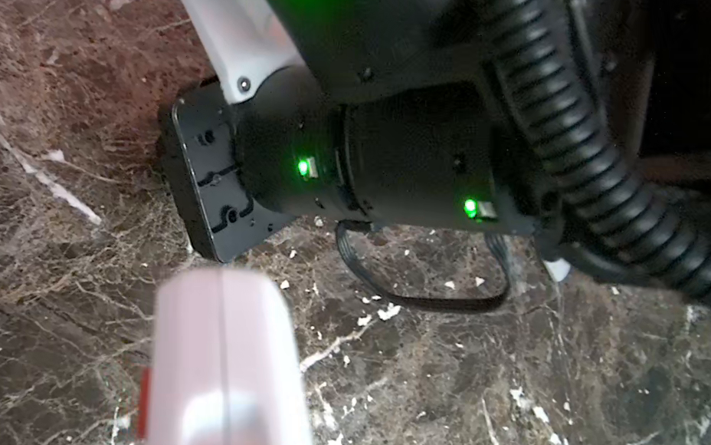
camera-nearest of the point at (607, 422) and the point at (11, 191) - the point at (11, 191)
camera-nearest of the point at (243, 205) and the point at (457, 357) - the point at (243, 205)
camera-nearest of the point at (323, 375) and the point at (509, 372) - the point at (323, 375)
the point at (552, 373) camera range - 43.4 cm
